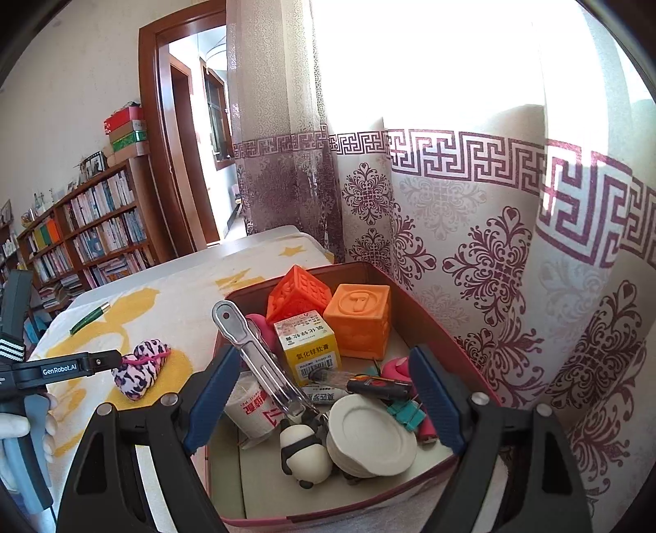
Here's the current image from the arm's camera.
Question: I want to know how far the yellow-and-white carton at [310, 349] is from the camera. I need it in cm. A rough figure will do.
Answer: 20 cm

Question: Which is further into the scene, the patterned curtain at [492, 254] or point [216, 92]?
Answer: Point [216, 92]

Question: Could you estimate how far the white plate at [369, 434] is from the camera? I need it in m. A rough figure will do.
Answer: 0.14 m

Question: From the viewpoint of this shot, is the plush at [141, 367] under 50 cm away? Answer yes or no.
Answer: Yes

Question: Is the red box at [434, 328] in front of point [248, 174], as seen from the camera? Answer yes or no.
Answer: Yes

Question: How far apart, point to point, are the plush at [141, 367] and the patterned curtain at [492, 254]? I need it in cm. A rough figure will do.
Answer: 41 cm

